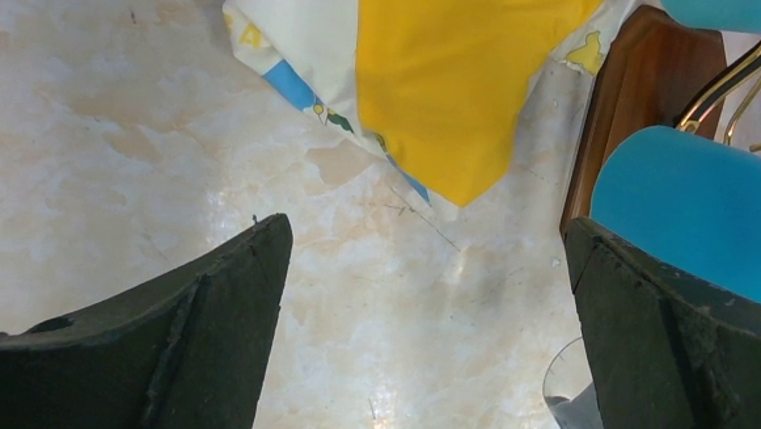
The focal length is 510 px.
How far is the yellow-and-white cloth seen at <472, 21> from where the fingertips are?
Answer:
6.9 inches
